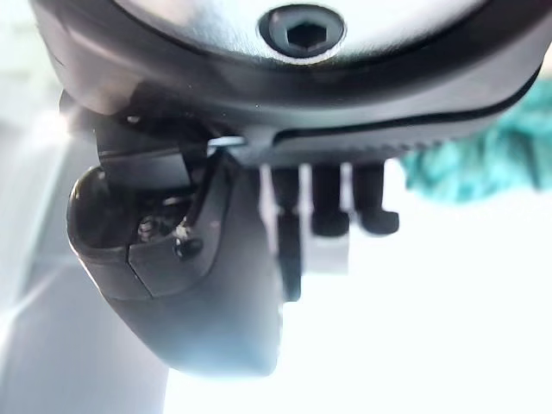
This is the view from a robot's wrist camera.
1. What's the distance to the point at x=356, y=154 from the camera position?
Roughly 7.5 cm.
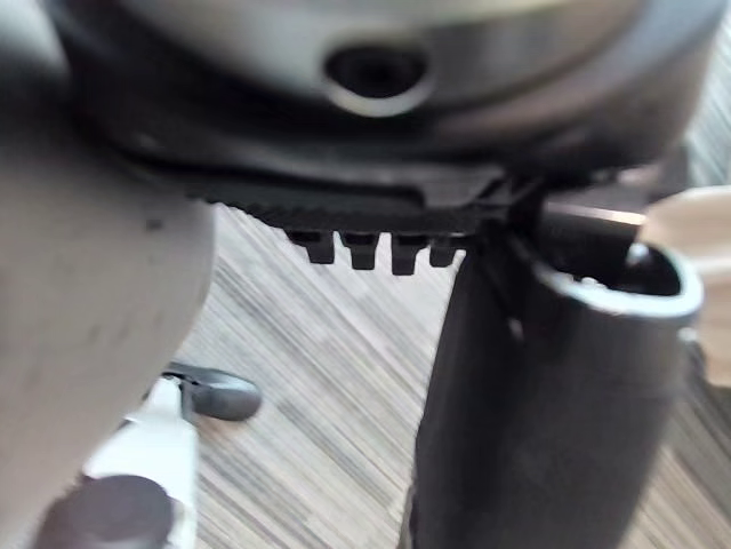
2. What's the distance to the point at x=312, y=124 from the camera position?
Roughly 4.7 cm.
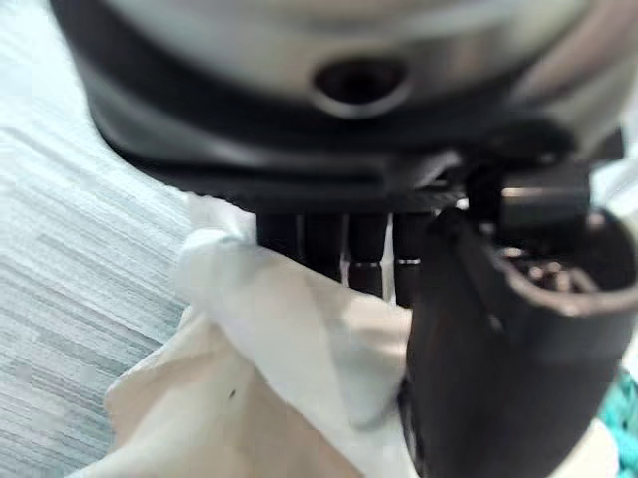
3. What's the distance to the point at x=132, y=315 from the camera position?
Roughly 71.1 cm.
